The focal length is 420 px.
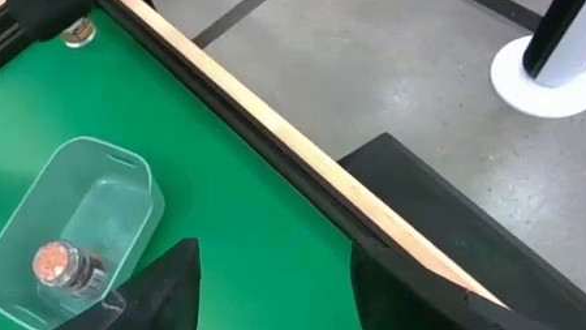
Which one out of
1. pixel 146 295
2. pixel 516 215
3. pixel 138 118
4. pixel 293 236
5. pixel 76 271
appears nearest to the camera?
pixel 146 295

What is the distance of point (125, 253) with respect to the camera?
1.076 feet

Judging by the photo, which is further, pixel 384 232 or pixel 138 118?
pixel 138 118

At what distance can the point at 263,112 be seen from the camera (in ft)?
1.358

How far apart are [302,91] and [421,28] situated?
46.8 centimetres

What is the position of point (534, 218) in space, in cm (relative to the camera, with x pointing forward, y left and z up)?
(121.1, -64.6, -14.6)

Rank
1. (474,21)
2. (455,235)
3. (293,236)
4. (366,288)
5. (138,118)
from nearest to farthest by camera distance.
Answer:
(366,288) → (293,236) → (138,118) → (455,235) → (474,21)

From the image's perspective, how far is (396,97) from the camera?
142.6cm

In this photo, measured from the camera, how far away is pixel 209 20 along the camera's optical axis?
1.671 m

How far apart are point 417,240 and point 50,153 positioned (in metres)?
0.376

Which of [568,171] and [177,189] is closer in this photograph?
[177,189]

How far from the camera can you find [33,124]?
17.79 inches

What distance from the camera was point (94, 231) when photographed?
1.238 ft

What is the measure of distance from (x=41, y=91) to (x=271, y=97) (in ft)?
3.408

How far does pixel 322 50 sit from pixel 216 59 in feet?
1.266

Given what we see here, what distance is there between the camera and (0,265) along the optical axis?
323mm

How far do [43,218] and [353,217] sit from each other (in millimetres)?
271

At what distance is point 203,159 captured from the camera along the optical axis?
40.5 cm

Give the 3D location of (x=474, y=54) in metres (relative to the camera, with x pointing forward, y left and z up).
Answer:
(1.468, -0.584, 0.358)

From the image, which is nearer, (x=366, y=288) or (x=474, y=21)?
(x=366, y=288)

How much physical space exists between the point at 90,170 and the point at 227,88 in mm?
156

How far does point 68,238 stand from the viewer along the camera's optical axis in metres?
0.375

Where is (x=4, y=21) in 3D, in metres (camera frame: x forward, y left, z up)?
(0.522, 0.377, 0.189)
